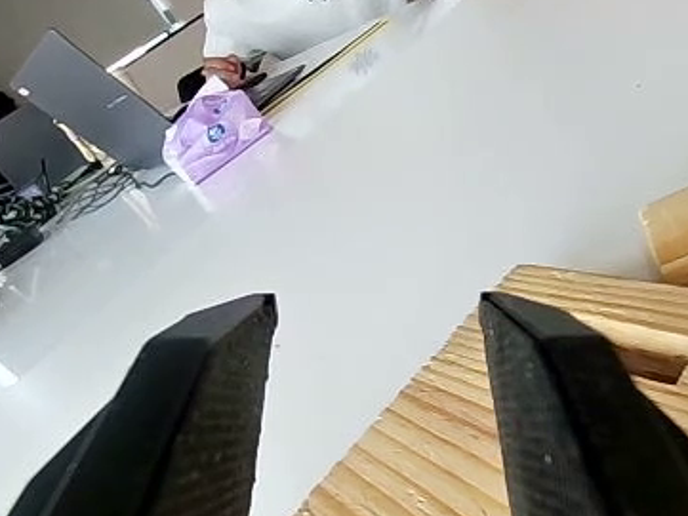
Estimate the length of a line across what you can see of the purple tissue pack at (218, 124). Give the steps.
Physical size ≈ 12.3 cm
Edges: (168, 163), (250, 101)
Size in the image = √((250 − 168)² + (163 − 101)²) = 103 px
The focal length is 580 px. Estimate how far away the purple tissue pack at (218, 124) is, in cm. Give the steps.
Distance from the camera = focal length × physical size ÷ size in the image = 580 × 12.3 ÷ 103 = 69.3 cm
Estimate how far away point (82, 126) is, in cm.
95.9
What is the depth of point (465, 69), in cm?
46.2
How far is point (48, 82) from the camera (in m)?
0.862
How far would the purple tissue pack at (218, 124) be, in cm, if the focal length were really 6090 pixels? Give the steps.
Distance from the camera = focal length × physical size ÷ size in the image = 6090 × 12.3 ÷ 103 = 727.3 cm
